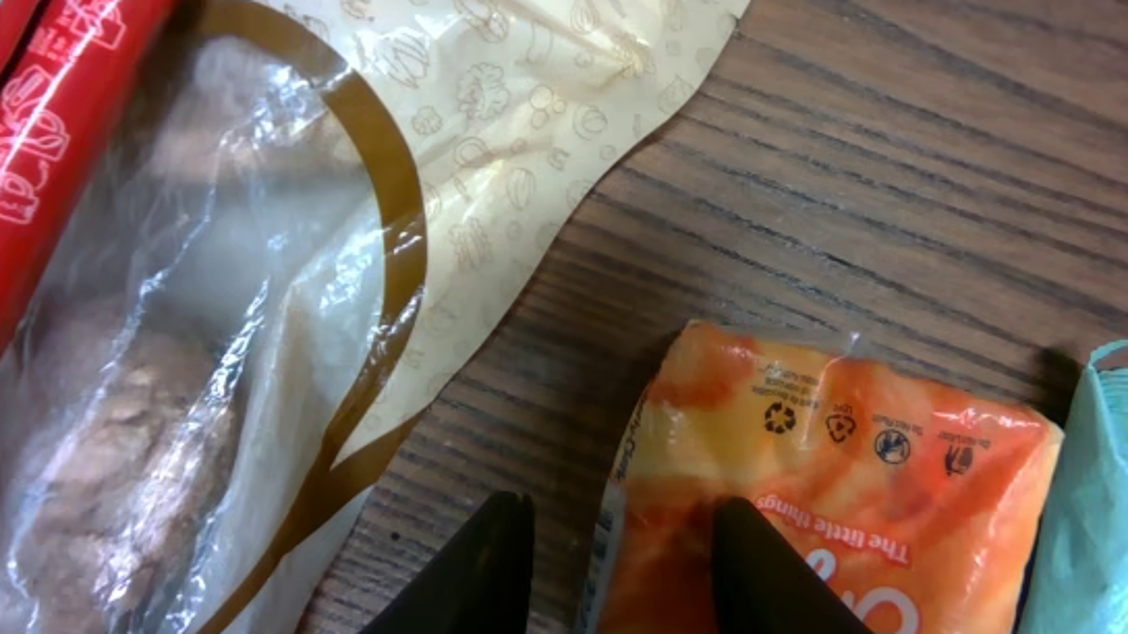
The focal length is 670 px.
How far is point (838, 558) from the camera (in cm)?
8.9
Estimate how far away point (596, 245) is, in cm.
11.5
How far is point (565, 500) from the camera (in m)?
0.112
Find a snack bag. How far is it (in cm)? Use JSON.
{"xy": [892, 471], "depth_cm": 8.9}
